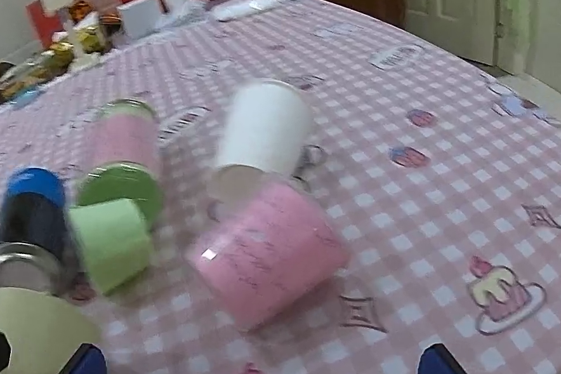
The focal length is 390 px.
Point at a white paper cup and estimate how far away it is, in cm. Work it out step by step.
Position in the image: (267, 129)
Opposite edges: (222, 133), (299, 157)
Span in the image = √((299 − 222)² + (157 − 133)²) = 81 px
True span ≈ 5.8 cm
Distance = focal length × true span / span in the image = 390 × 5.8 / 81 = 27.9 cm
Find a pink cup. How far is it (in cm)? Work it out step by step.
Position in the image: (267, 256)
Opposite edges: (214, 293), (323, 212)
Span in the image = √((323 − 214)² + (293 − 212)²) = 136 px
True span ≈ 6.6 cm
Distance = focal length × true span / span in the image = 390 × 6.6 / 136 = 18.9 cm
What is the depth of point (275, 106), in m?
0.275
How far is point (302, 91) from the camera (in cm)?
41.7
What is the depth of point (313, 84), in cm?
42.6
